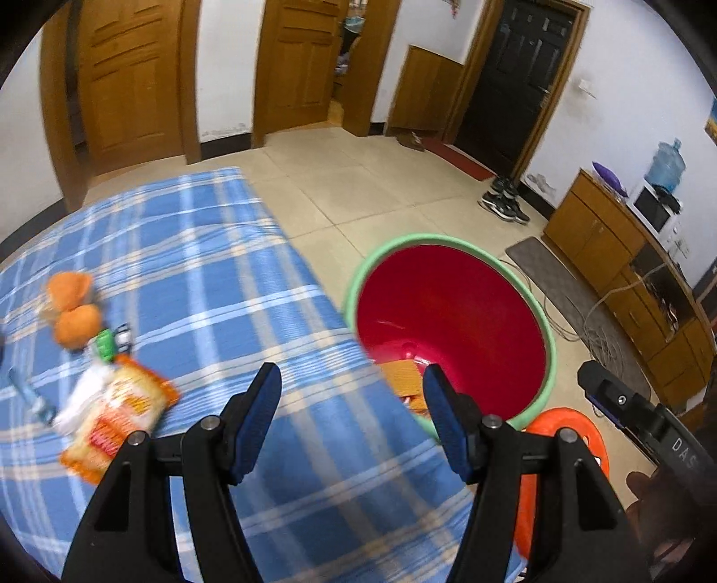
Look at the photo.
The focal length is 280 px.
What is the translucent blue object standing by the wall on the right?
A large water bottle

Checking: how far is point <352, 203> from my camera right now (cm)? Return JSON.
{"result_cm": 131.4}

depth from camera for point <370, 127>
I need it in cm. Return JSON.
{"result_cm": 200.2}

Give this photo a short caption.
Gripper above a table in a tiled room

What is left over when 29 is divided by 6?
5

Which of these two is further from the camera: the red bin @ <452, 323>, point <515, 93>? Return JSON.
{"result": "point <515, 93>"}

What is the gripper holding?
Nothing

